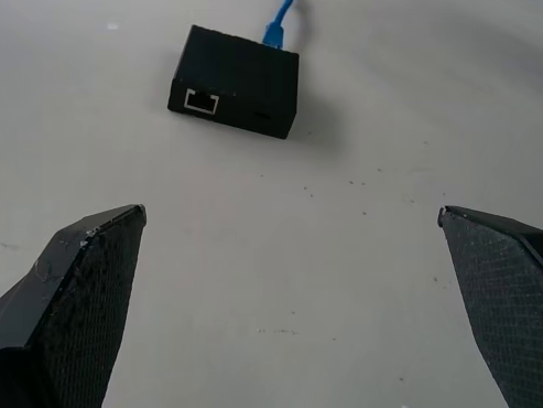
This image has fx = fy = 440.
<question>Give the 3D distance separating the spot at [358, 70] and the spot at [273, 190].</question>
<answer>About 11.0 cm</answer>
<question>With the spot at [469, 257] as zero, what's the depth of the box near [235, 96]?</question>
<answer>About 9.8 cm</answer>
<question>Work out whether the spot at [56, 382] or the spot at [300, 190] is the more distant one.</question>
<answer>The spot at [300, 190]</answer>
<question>Estimate the camera's range to the spot at [485, 96].</question>
<answer>About 27.6 cm</answer>
<question>Does the camera see the spot at [358, 70] from a shorter distance than the spot at [252, 70]?</question>
<answer>No</answer>
<question>Find the depth of the spot at [273, 190].</question>
<answer>About 18.6 cm</answer>
<question>Give the 3D distance separating the spot at [469, 257] and the box near [235, 96].</question>
<answer>About 12.7 cm</answer>
<question>Can you estimate how far the spot at [56, 382] is from the spot at [300, 190]?</question>
<answer>About 14.0 cm</answer>
